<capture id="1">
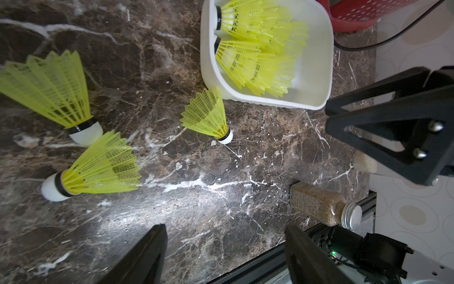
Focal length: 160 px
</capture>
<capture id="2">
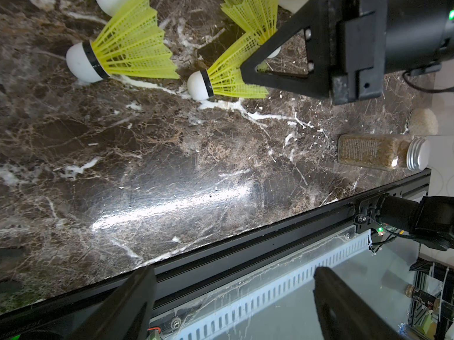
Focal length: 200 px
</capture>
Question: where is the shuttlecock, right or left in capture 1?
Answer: left

